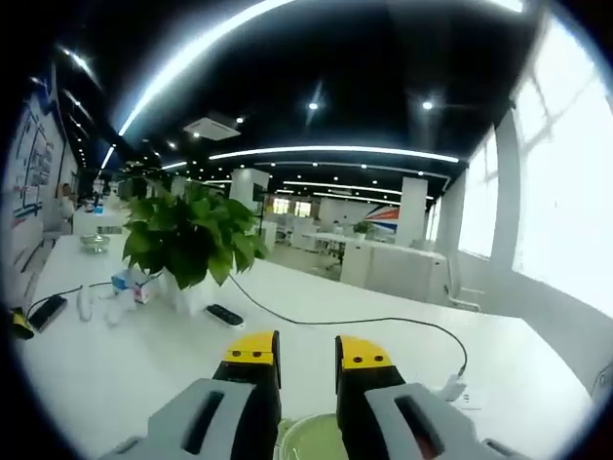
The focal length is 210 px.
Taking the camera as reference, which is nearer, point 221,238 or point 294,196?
point 221,238

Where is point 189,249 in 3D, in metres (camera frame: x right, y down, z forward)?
(-0.245, 0.038, 0.381)

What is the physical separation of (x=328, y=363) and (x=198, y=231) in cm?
38.3

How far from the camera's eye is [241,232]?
0.451 m

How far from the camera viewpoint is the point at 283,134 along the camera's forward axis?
12.377ft

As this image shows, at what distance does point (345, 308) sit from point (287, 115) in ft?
10.875

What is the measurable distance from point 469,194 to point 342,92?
274.1 centimetres

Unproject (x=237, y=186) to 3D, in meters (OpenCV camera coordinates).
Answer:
(-1.787, -1.121, 5.046)

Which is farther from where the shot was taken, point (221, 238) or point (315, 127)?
point (315, 127)

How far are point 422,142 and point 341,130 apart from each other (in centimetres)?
146.4

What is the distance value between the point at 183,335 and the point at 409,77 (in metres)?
2.807

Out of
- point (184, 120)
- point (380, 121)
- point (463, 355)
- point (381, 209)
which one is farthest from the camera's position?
point (381, 209)

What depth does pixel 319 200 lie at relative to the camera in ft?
16.305

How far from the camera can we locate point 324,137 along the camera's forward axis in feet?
12.092

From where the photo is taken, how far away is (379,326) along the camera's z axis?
0.545 meters

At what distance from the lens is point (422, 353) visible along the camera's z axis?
395 mm

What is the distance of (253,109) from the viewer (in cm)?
297.7

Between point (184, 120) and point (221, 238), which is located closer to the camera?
point (221, 238)

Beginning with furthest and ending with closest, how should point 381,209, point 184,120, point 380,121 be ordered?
1. point 381,209
2. point 184,120
3. point 380,121

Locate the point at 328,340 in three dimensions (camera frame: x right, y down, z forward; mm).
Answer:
(53, 273, 457)

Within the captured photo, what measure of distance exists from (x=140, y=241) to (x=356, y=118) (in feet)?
10.873

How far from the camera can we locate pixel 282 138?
3.941 meters

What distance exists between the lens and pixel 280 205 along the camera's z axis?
509.7 centimetres
